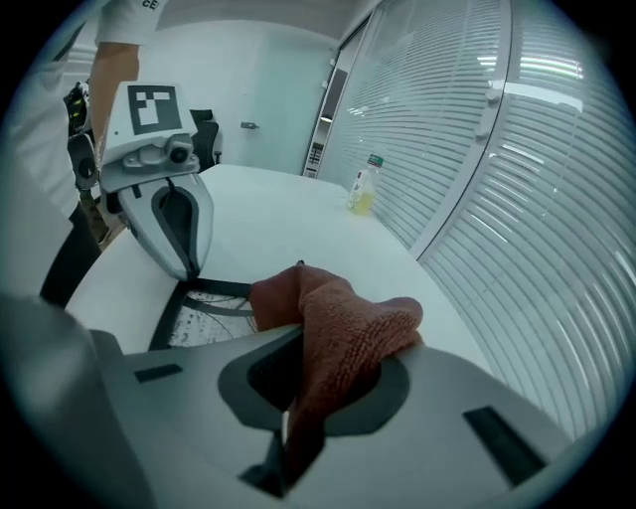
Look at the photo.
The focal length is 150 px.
Given the spot at pixel (272,264) and the spot at pixel (372,267), return the one farther from the camera.
spot at pixel (372,267)

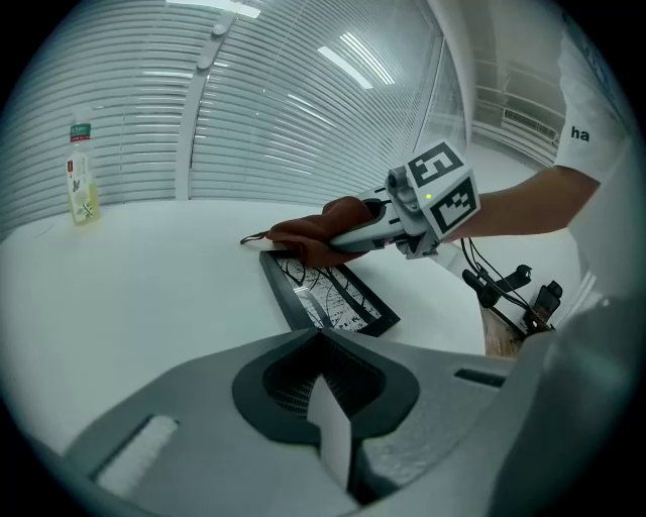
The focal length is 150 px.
Given the spot at pixel (454,180) and the spot at pixel (344,201), return the one farther from the camera.
spot at pixel (344,201)

